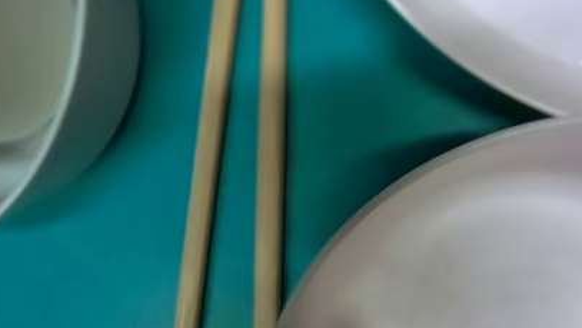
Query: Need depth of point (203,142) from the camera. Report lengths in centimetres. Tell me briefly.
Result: Depth: 13.0 cm.
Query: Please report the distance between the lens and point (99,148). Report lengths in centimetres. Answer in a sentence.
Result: The camera is 12.8 cm from point (99,148).
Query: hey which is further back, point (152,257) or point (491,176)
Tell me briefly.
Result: Looks like point (152,257).
